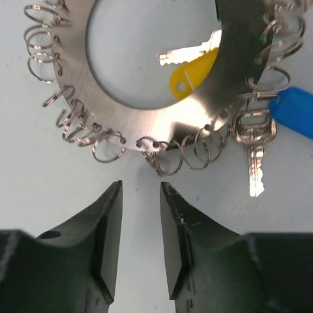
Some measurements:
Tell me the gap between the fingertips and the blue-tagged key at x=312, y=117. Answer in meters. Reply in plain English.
The blue-tagged key at x=312, y=117 is located 0.107 meters from the end effector's fingertips.
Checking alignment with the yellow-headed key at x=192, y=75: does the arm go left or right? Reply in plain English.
Relative to the gripper, the yellow-headed key at x=192, y=75 is on the right.
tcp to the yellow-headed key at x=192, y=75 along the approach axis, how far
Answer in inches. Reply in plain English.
The yellow-headed key at x=192, y=75 lies ahead of the gripper tips, along the gripper axis, by 2.4 inches.
